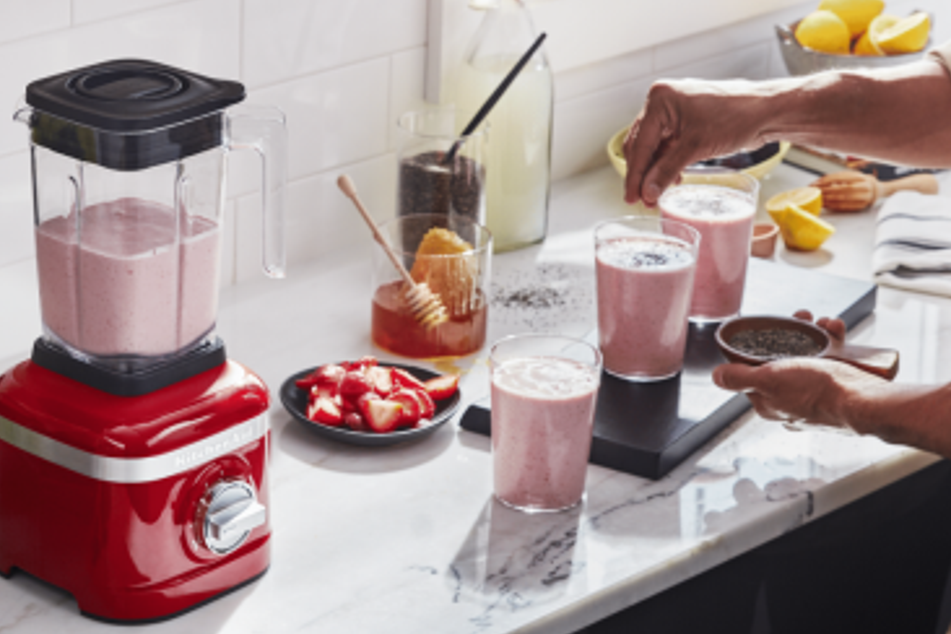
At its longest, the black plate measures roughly 0.14 metres.
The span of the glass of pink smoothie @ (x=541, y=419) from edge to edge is 0.07 metres.
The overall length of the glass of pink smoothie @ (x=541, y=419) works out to 0.13 metres.
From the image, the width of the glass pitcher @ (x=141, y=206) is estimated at 0.17 metres.
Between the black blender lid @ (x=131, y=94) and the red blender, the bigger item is the red blender.
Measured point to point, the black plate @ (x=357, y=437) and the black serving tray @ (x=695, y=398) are 0.29 metres apart.
